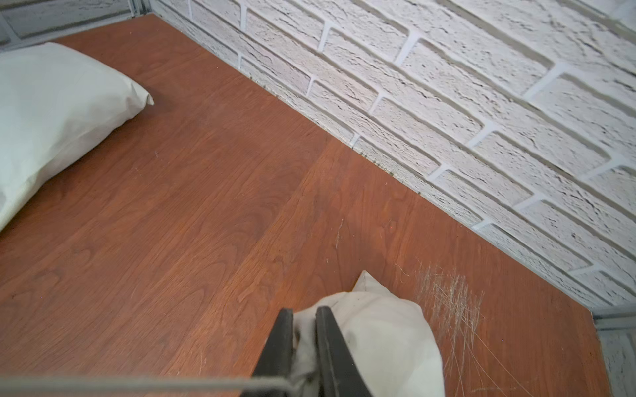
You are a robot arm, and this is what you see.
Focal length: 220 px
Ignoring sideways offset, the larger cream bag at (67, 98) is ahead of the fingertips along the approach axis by 241mm.
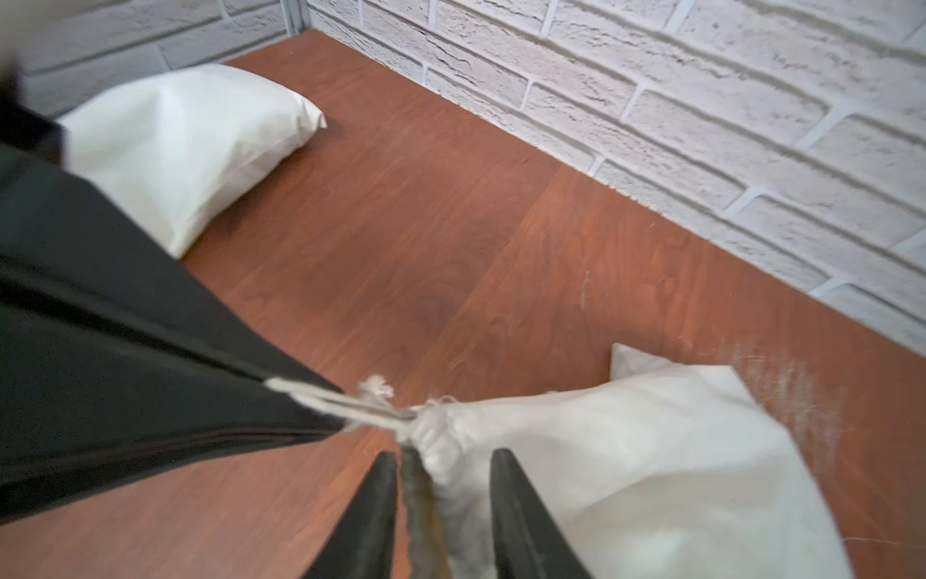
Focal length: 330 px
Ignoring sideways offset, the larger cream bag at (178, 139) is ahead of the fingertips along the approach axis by 285mm.
